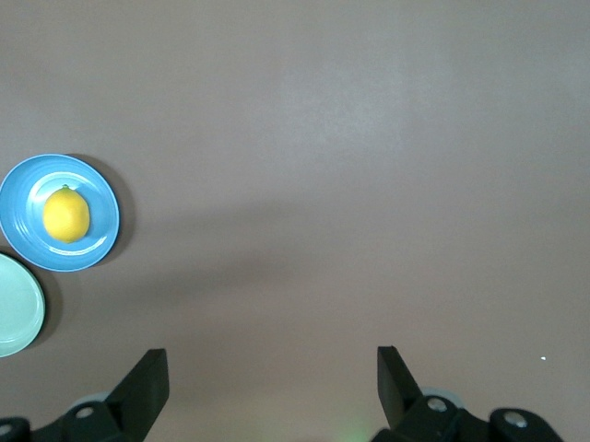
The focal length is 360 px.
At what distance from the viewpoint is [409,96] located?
579 mm

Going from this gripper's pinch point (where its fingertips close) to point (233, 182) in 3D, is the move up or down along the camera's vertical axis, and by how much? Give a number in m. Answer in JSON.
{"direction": "up", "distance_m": 0.127}

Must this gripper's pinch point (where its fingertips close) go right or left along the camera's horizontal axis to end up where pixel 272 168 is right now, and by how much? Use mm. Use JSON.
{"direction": "left", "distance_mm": 31}

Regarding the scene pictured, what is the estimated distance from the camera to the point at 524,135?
0.593 meters

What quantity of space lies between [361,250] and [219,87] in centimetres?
36.2

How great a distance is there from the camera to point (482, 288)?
0.643 metres

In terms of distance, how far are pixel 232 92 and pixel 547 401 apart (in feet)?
2.696

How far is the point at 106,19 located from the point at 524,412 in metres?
0.690

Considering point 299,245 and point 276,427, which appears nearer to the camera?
point 299,245

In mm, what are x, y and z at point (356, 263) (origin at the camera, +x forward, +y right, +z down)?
(631, 104, 73)

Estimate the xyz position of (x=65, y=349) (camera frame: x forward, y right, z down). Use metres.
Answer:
(0.656, -0.430, 0.236)

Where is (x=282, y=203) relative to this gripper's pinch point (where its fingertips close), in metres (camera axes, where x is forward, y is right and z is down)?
(0.445, -0.014, -0.093)

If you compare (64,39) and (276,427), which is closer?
(64,39)

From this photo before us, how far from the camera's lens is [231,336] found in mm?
654

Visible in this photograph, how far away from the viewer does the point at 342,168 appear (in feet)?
1.967

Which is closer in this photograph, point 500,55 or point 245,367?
point 500,55

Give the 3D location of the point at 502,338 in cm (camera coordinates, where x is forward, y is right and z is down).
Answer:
(66.1, 38.5, 21.7)

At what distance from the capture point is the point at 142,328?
65.0 centimetres

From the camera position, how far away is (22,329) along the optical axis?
63.7 centimetres

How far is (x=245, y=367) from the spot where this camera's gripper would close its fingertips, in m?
0.553

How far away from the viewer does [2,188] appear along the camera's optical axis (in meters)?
0.572

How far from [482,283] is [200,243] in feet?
1.670

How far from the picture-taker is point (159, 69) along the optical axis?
1.863 feet

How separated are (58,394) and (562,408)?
3.195 ft

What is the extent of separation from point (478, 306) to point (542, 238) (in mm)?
164
